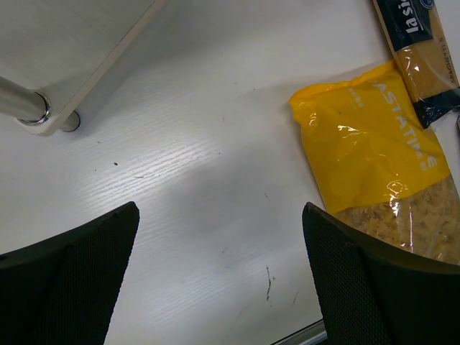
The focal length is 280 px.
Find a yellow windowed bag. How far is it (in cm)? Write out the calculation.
Position in the image: (381, 169)
Opposite edges: (323, 197), (443, 153)
Apparent size = √((443 − 323)² + (197 − 153)²) = 128 px
Actual size ≈ 14.0 cm
Distance = focal length × actual size ÷ apparent size = 280 × 14.0 ÷ 128 = 30.6 cm
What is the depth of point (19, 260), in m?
0.073
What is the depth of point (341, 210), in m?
0.318
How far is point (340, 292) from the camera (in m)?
0.095
